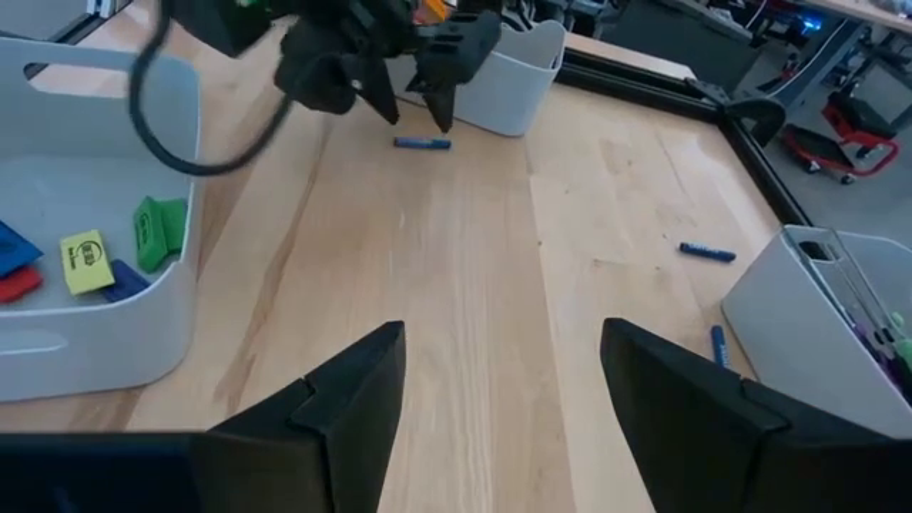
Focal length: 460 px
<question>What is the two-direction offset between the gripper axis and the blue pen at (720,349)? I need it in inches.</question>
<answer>right by 7 inches, then down by 5 inches</answer>
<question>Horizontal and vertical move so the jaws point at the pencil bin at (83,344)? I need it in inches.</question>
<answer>left by 7 inches, then down by 2 inches</answer>
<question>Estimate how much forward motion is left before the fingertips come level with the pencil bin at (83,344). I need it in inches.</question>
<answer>3 inches</answer>
